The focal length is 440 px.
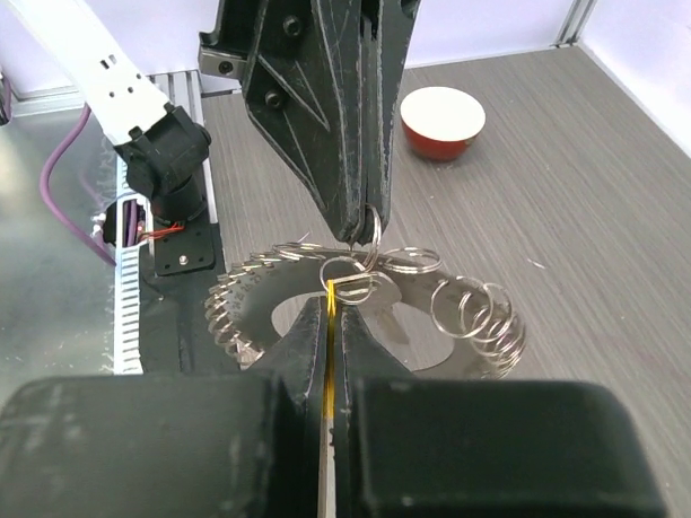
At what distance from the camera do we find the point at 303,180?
167mm

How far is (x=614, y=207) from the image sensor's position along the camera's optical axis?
0.602 m

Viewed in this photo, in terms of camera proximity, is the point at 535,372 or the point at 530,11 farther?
the point at 530,11

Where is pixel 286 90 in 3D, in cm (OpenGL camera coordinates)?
(-2.2, 6.3, -16.6)

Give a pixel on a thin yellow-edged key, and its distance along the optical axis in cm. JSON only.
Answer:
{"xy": [331, 306], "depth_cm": 13.2}

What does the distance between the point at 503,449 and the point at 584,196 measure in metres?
0.669

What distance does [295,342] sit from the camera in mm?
101

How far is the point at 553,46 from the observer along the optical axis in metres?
0.863

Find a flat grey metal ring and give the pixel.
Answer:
(426, 339)

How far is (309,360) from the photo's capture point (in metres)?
0.089

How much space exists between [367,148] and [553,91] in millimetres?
730

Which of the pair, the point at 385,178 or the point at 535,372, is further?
the point at 535,372

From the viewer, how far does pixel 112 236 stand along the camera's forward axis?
1.810 feet

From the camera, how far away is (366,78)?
145mm

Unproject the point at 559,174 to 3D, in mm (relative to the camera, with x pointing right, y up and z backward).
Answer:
(307, 122, -633)

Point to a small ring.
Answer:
(369, 227)

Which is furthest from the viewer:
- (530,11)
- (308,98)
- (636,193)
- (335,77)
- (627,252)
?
(530,11)

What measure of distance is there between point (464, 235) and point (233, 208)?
303mm

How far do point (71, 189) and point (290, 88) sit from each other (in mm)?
554

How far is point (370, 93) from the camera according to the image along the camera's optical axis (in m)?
0.145
